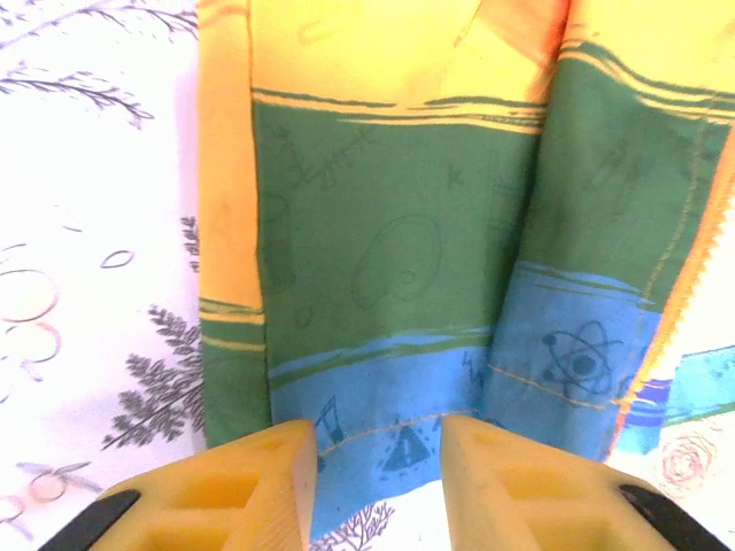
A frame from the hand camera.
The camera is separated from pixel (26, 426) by 9 centimeters.
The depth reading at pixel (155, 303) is 10 centimeters.
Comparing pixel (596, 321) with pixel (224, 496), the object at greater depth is pixel (596, 321).
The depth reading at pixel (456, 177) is 11 centimeters.
